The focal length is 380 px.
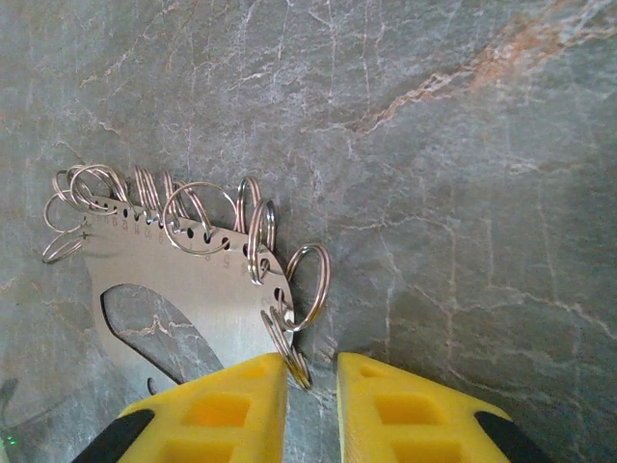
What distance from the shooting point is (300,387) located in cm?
10.4

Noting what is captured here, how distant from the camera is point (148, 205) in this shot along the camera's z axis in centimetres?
15.4

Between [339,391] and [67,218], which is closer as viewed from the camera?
[339,391]

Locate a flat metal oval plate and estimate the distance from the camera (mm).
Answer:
(183, 289), 139 mm

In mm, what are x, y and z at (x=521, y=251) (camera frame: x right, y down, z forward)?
(39, 4, 70)

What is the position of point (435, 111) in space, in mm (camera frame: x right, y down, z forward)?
(26, -25, 80)

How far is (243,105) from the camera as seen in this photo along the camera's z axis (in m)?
0.118

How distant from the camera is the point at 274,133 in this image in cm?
11.0

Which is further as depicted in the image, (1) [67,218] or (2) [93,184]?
(1) [67,218]

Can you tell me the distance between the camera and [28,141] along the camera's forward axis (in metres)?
0.260

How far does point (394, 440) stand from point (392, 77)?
0.239ft

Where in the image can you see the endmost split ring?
[288,352]

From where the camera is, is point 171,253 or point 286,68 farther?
point 171,253

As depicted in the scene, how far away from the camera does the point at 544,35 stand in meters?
0.067

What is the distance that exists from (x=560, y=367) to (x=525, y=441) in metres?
0.018

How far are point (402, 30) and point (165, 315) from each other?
0.130m

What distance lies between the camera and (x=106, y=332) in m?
0.185

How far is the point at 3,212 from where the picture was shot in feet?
1.015

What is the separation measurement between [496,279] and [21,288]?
329mm
